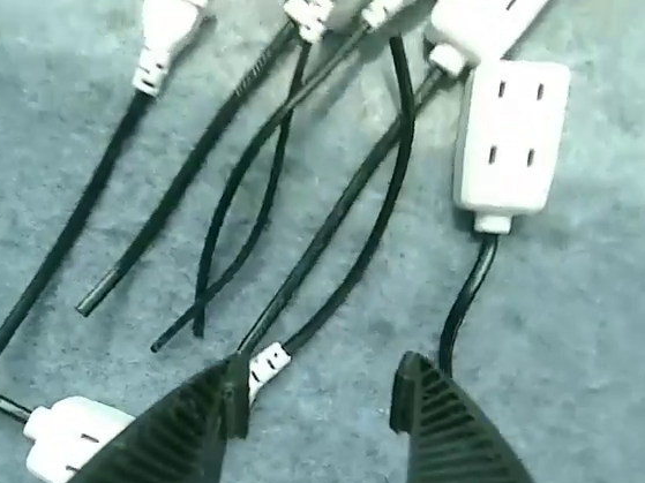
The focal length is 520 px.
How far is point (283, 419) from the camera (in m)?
0.199
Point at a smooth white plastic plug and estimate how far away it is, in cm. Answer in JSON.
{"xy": [171, 22], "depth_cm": 18.1}
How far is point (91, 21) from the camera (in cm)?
19.2
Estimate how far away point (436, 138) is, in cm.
18.7
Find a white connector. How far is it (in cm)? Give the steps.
Position in the image: (515, 100)
Edges: (494, 233), (521, 61)
Apparent size = √((521 − 494)² + (233 − 61)²) = 174 px
Actual size ≈ 5.5 cm
Distance = focal length × actual size / apparent size = 520 × 5.5 / 174 = 16.4 cm
